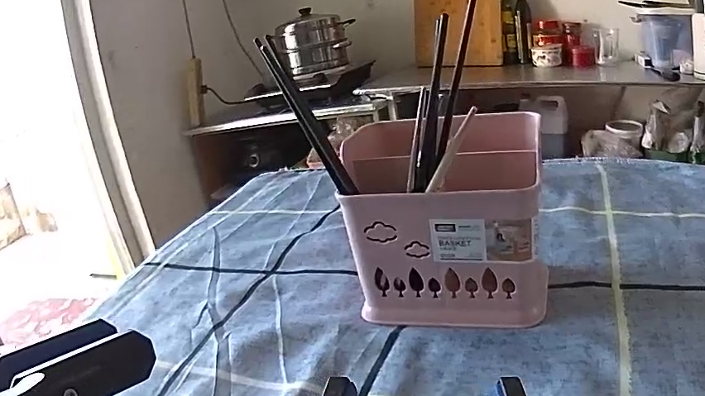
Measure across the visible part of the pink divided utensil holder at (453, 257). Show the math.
Physical size: about 14.0 cm
Edges: (347, 229), (537, 218)
Size in the image = sqrt((537 - 347)^2 + (229 - 218)^2) = 190 px
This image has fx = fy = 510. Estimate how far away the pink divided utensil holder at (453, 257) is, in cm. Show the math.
Distance from the camera = focal length * physical size / size in the image = 510 * 14.0 / 190 = 37.6 cm
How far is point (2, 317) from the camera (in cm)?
204.0
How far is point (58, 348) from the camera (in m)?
0.156
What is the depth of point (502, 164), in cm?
37.1
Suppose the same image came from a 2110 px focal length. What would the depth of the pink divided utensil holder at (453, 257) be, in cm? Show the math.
Distance from the camera = focal length * physical size / size in the image = 2110 * 14.0 / 190 = 155.5 cm
